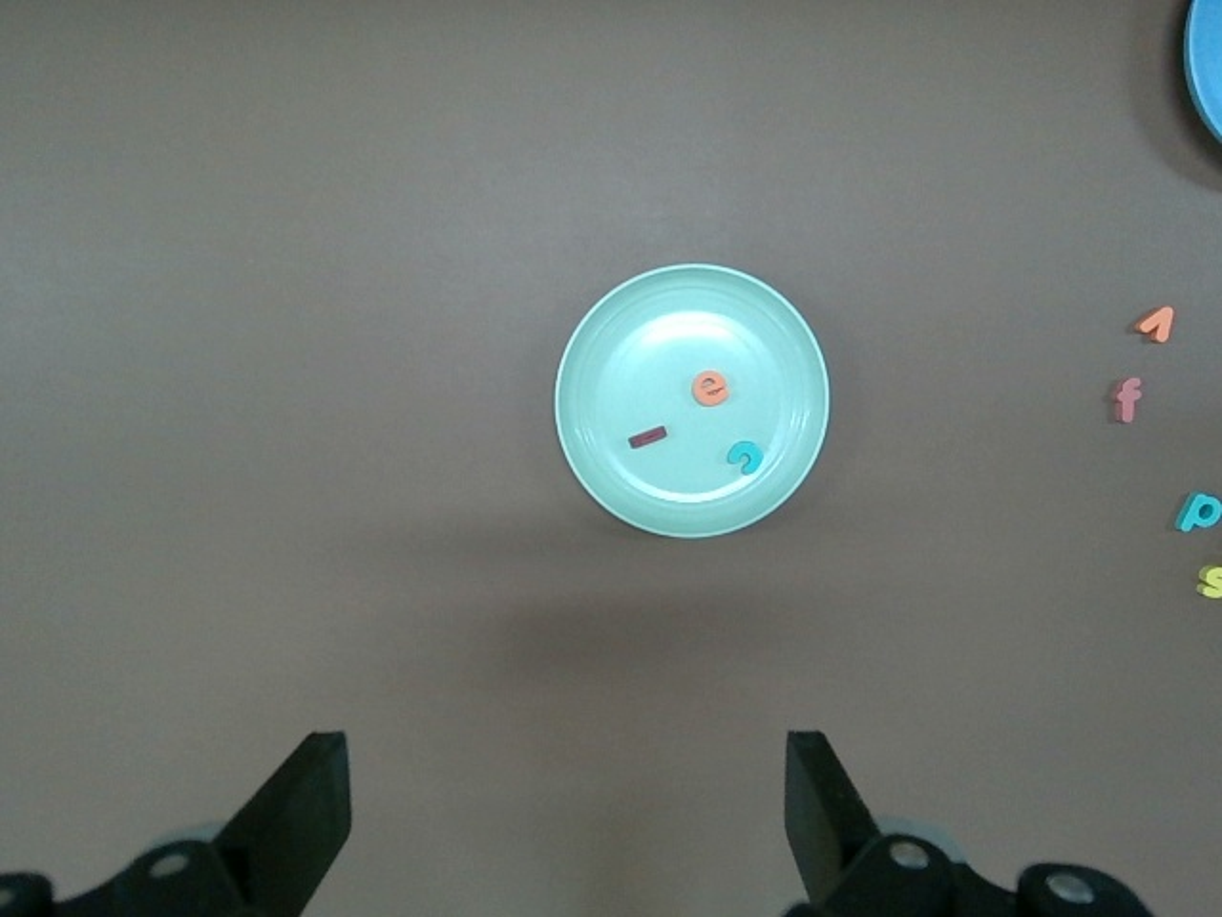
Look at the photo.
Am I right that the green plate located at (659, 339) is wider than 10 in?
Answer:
No
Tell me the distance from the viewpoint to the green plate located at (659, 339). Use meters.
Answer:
Approximately 0.546 m
